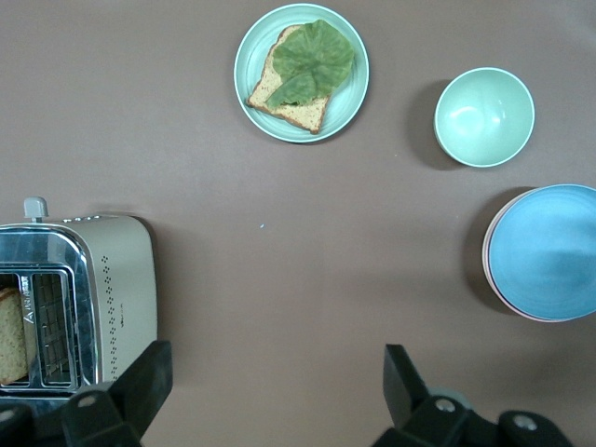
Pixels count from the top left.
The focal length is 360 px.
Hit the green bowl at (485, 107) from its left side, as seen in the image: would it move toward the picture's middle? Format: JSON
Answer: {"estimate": "no"}
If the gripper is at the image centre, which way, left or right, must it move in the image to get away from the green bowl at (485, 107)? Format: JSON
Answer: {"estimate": "left"}
